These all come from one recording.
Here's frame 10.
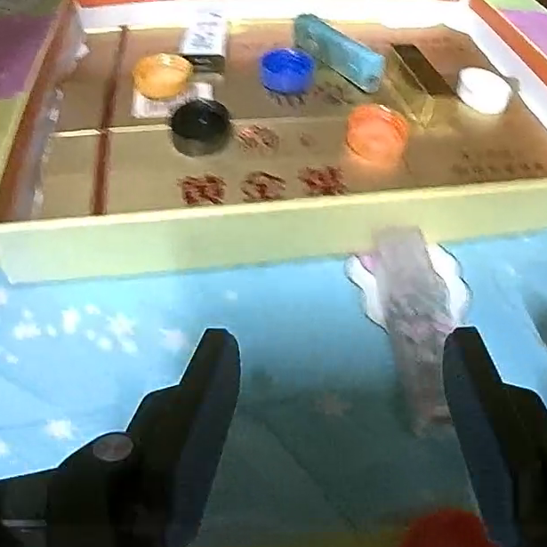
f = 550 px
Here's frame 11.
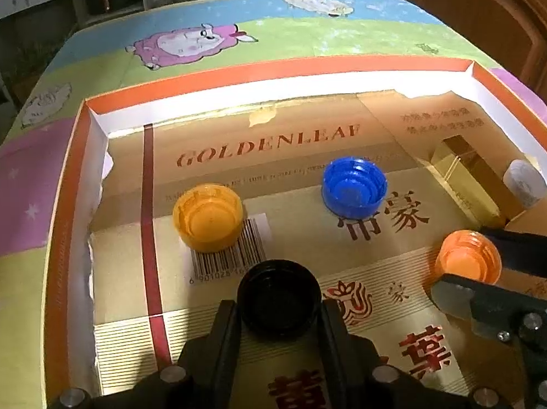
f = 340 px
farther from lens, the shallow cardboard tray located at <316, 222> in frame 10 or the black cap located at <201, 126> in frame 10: The black cap
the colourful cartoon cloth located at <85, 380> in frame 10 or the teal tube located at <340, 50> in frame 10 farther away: The teal tube
